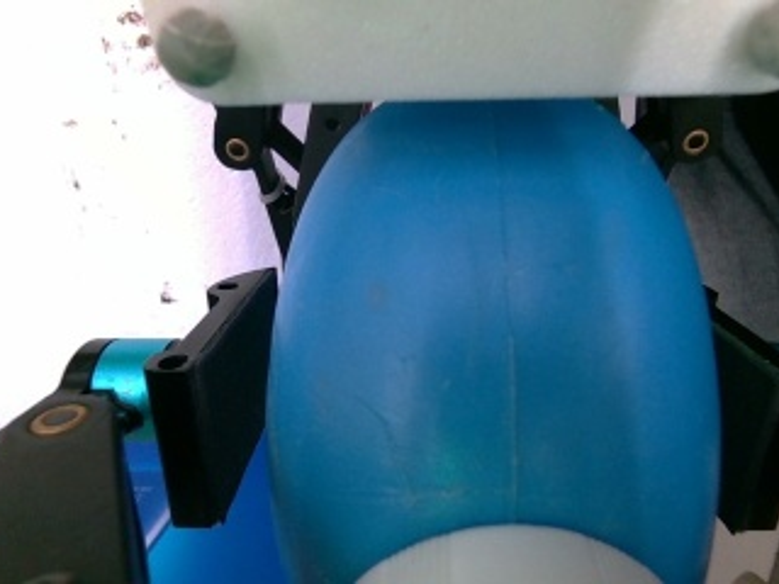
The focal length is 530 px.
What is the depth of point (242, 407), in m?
0.094
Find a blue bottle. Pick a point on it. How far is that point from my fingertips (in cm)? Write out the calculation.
Where the fingertips would meet: at (452, 327), depth ≈ 11.4 cm
Blue bottle: at (492, 366), depth ≈ 6.0 cm
Ahead = object depth - fingertip depth = 6.0 - 11.4 = -5.4 cm
Right of the fingertips ≈ 0.0 cm
Down from the fingertips ≈ 0.1 cm
Distance = sqrt(ahead^2 + right^2 + down^2) = sqrt((-5.4)^2 + 0.0^2 + 0.1^2) = 5.4 cm
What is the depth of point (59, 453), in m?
0.062
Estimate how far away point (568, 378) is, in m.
0.060
